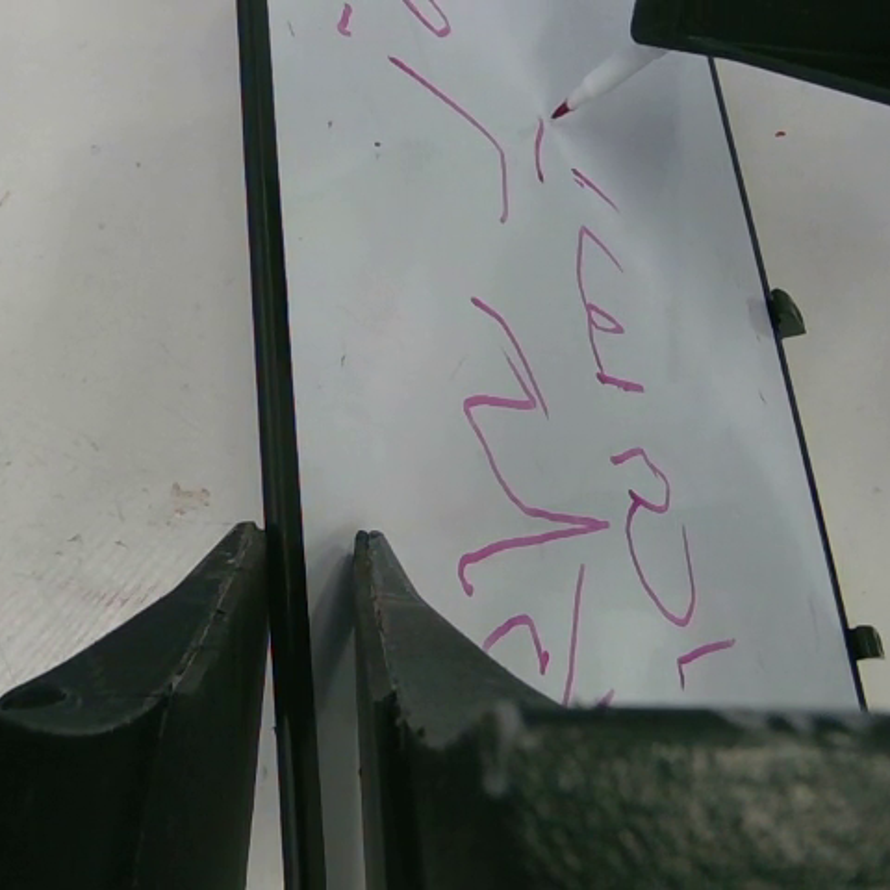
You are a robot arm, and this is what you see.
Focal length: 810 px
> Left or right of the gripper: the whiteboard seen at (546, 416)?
right
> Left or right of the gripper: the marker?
right
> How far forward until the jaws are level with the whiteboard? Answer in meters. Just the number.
0.056
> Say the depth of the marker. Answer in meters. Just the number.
0.259
